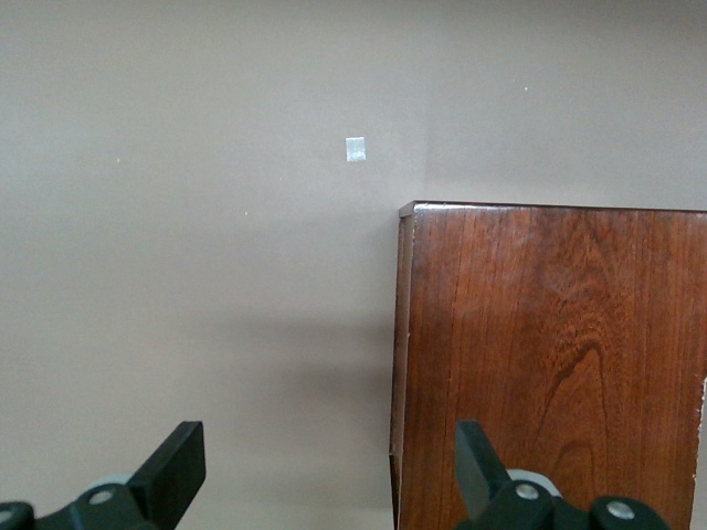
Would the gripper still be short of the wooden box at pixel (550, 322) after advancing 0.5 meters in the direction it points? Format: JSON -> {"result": false}
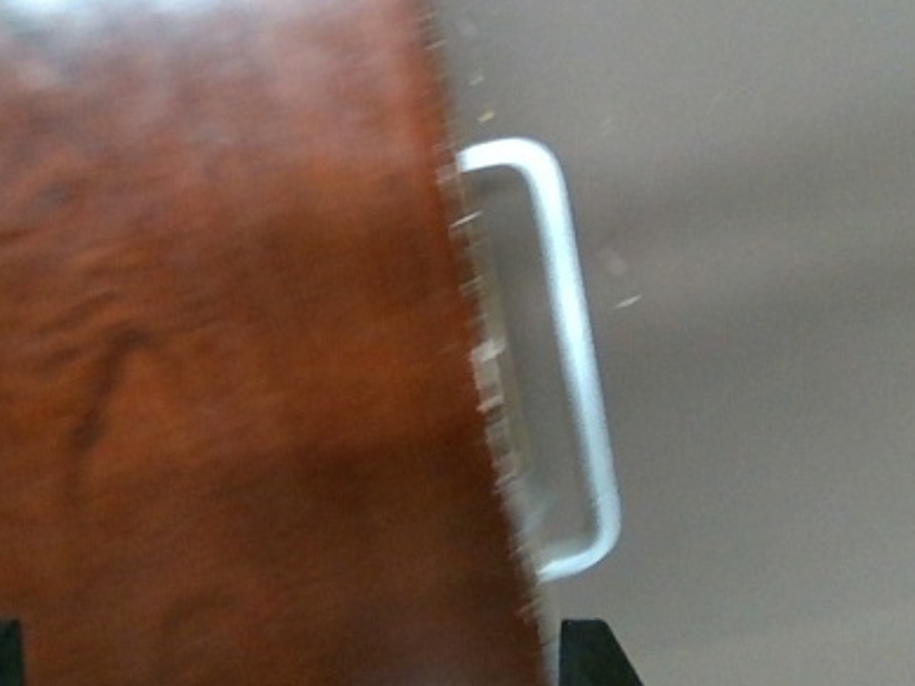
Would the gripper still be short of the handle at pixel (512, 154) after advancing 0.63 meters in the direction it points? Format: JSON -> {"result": false}
